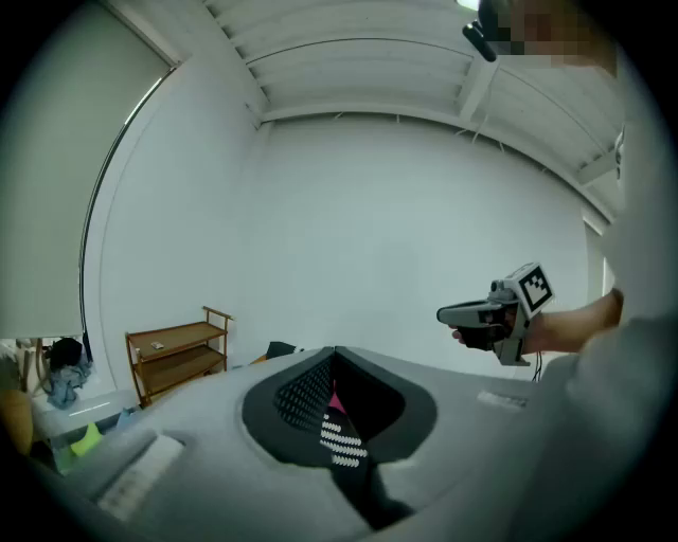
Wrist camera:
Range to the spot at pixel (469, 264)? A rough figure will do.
95 centimeters
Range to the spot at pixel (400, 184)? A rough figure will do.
108 centimeters
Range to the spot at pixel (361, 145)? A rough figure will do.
116 centimeters
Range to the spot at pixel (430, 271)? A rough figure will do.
100 centimeters
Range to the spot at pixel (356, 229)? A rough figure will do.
110 centimeters
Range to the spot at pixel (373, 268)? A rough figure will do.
106 centimeters
